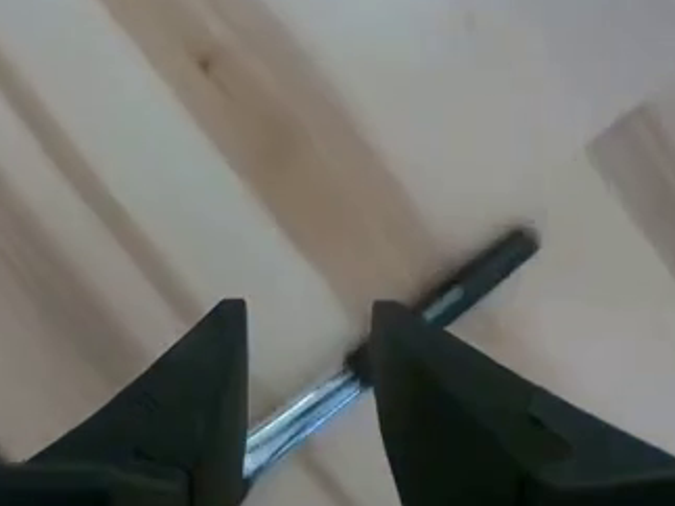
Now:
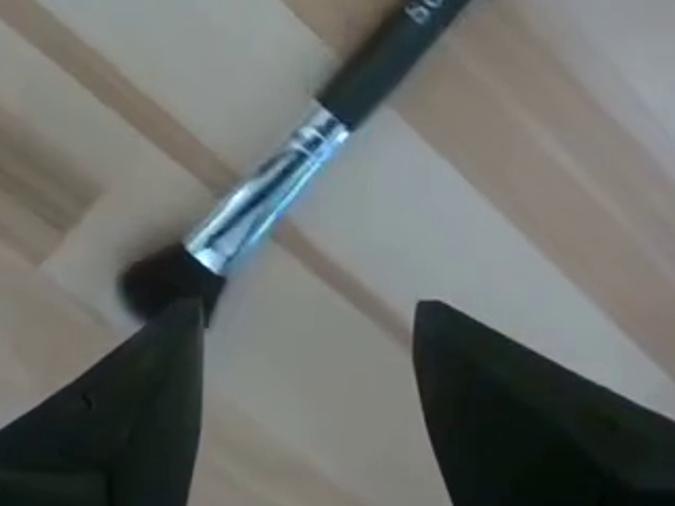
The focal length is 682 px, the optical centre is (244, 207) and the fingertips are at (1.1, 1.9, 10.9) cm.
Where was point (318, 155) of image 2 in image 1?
[341, 399]
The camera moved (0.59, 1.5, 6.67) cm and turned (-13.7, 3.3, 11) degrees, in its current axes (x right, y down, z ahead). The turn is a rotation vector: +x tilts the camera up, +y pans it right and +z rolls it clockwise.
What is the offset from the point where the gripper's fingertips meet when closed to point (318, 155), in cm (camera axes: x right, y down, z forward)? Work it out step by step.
Match in image 1: (341, 399)
Lens distortion: small
Without the rotation = (341, 399) rotated by (13.7, -3.3, -11) degrees = (317, 214)
Parallax in y = 214 − 155 = 59 px
Pixels from centre = 214 − 207 = 7 px
Depth = (focal length × move down − pixels from centre × move ahead) ÷ parallax = (682 × 1.5 − 7 × 6.67) ÷ 59 = (1023 − 46.69) ÷ 59 = 976.31 ÷ 59 = 16.5 cm
Right of the camera = (x − centre x) × depth ÷ focal length = (318 − 244) × 16.5 ÷ 682 = 1.8 cm
Down from the camera = (y − centre y) × depth ÷ focal length = (155 − 207) × 16.5 ÷ 682 = -1.3 cm
Offset = (right, down, depth) − fingertips = (1.8, -1.3, 16.5) − (1.1, 1.9, 10.9) = (0.7, -3.2, 5.6) cm
Between the fingers? no
